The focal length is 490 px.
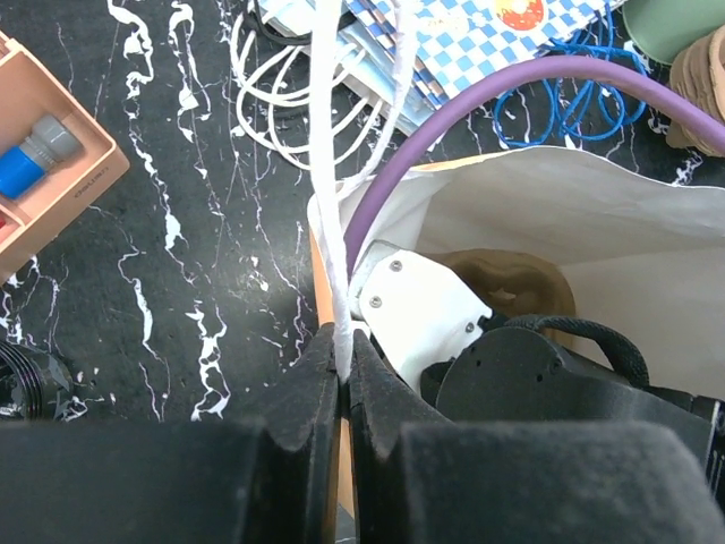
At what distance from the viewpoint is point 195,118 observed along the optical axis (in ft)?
1.304

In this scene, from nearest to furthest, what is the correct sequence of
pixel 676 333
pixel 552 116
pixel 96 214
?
1. pixel 676 333
2. pixel 96 214
3. pixel 552 116

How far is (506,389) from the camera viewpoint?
0.154m

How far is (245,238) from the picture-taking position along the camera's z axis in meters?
0.394

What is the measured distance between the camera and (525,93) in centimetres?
46.7

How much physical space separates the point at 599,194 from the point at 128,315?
1.077 feet

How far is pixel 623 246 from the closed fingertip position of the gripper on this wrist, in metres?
0.170

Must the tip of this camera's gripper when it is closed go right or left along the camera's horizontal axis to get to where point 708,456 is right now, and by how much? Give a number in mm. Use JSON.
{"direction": "right", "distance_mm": 109}

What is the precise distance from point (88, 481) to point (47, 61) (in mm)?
454

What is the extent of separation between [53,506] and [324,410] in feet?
0.186

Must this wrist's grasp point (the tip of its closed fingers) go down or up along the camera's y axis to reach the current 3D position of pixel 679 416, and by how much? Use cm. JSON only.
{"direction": "down", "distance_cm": 2.3}

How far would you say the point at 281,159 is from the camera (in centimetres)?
40.9

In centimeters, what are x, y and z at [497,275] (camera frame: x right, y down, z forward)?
(8.4, 0.2, 30.7)

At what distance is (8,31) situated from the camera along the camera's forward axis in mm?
374

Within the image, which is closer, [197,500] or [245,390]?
[197,500]

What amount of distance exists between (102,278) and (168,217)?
68 millimetres

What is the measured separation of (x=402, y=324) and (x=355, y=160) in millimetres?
230

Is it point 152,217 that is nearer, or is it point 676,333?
point 676,333

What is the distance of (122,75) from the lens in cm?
38.9

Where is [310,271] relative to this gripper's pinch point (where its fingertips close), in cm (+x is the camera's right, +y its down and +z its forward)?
(-3.7, -2.0, 25.3)

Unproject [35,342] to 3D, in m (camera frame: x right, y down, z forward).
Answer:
(-0.241, 0.052, 0.352)

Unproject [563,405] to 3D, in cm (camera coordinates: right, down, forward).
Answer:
(5.6, 3.7, 13.6)

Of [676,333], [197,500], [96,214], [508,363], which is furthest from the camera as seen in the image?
[96,214]

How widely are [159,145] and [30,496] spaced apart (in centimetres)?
40.3

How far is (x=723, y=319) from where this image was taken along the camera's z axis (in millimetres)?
226

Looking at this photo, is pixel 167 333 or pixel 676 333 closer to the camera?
pixel 676 333

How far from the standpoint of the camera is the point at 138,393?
0.363 meters
